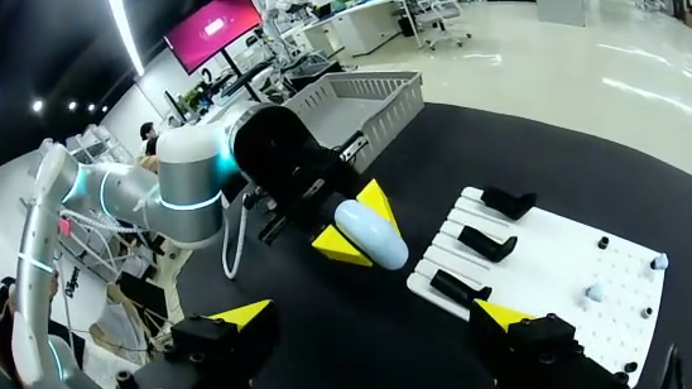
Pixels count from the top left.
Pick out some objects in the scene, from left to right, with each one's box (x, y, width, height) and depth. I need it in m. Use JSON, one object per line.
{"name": "white desk", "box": [282, 18, 56, 40], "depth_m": 3.506}
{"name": "gray plastic crate", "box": [285, 72, 139, 99], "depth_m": 0.654}
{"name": "black plastic part", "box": [431, 270, 61, 38], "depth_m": 0.252}
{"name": "black plastic part", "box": [458, 226, 60, 37], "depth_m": 0.268}
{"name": "black plastic part", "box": [481, 187, 56, 34], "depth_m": 0.280}

